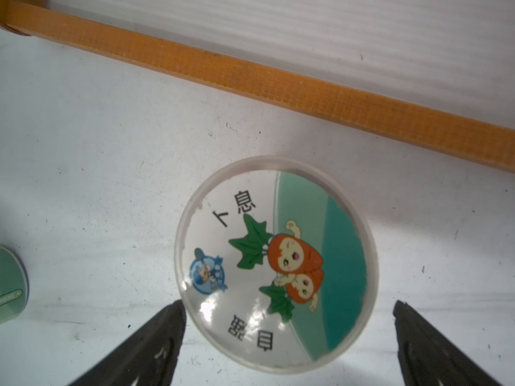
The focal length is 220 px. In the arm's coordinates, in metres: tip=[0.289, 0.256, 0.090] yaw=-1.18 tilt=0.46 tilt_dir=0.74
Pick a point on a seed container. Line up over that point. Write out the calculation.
Seed container: at (274, 264)
Going straight down, the gripper lands at: (289, 316)
Error right in the image ≈ -0.005 m
Error up in the image ≈ 0.025 m
Image right, in the arm's axes = (cos(yaw), sin(yaw)) = (cos(-1.18), sin(-1.18)) = (0.381, -0.925)
Image up, in the arm's axes = (-sin(yaw), cos(yaw)) = (0.925, 0.381)
Move = error right × image right + error up × image up = -0.005 × (0.381, -0.925) + 0.025 × (0.925, 0.381) = (0.021, 0.014) m
Goal = tip + move = (0.289, 0.256) + (0.021, 0.014) = (0.310, 0.270) m
Distance to move = √(0.021² + 0.014²) = 0.025 m
Lined up already (within 0.02 m)? 0.025 ≥ 0.02, so no
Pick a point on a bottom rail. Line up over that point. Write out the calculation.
Bottom rail: at (321, 97)
Going straight down, the gripper lands at: (289, 316)
Error right in the image ≈ 0.011 m
Error up in the image ≈ 0.109 m
Image right, in the arm's axes = (cos(yaw), sin(yaw)) = (cos(-1.18), sin(-1.18)) = (0.381, -0.925)
Image up, in the arm's axes = (-sin(yaw), cos(yaw)) = (0.925, 0.381)
Move = error right × image right + error up × image up = 0.011 × (0.381, -0.925) + 0.109 × (0.925, 0.381) = (0.105, 0.031) m
Goal = tip + move = (0.289, 0.256) + (0.105, 0.031) = (0.394, 0.287) m
Distance to move = √(0.105² + 0.031²) = 0.109 m
Lined up already (within 0.02 m)? 0.109 ≥ 0.02, so no
